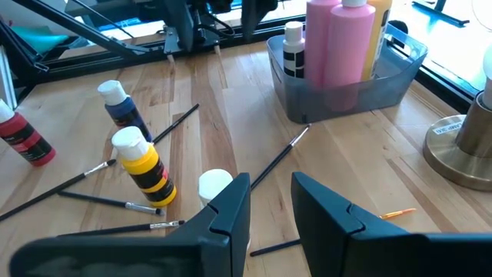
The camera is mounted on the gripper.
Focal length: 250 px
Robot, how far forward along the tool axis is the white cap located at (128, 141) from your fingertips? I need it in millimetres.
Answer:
~115 mm
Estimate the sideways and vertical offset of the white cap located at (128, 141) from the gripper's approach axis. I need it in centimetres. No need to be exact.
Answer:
left: 12 cm; down: 3 cm
